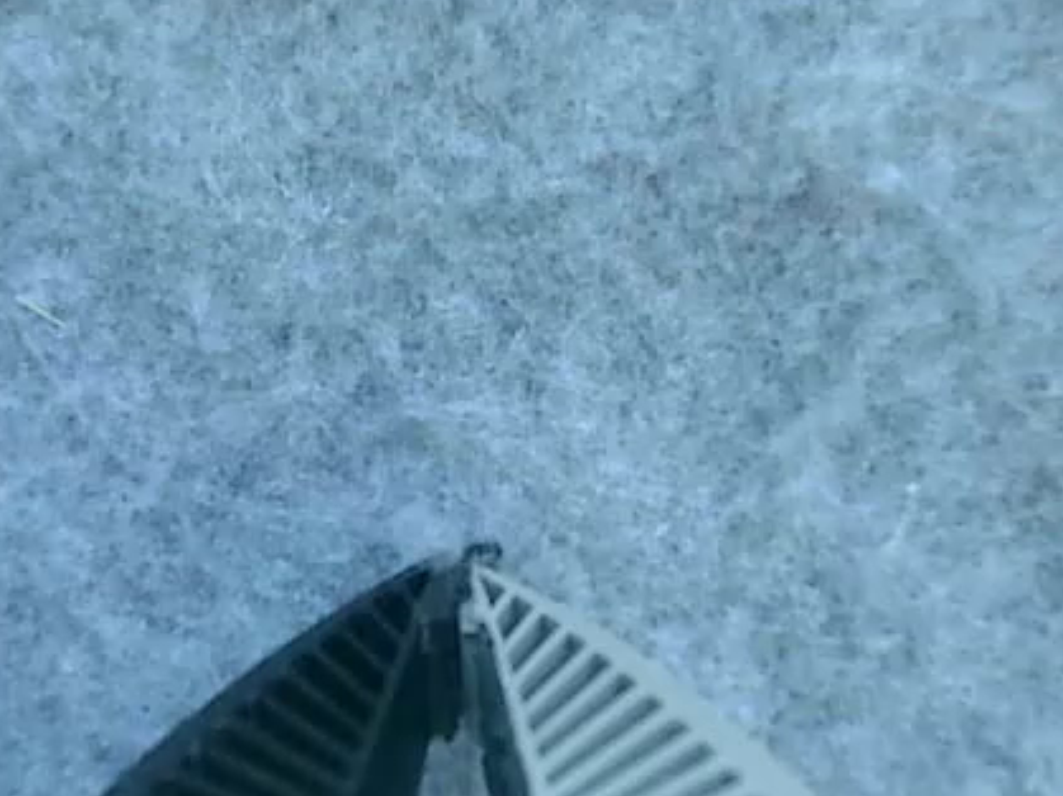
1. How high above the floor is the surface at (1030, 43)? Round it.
It's 0 inches up.
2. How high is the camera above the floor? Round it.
The camera is at 5 inches.
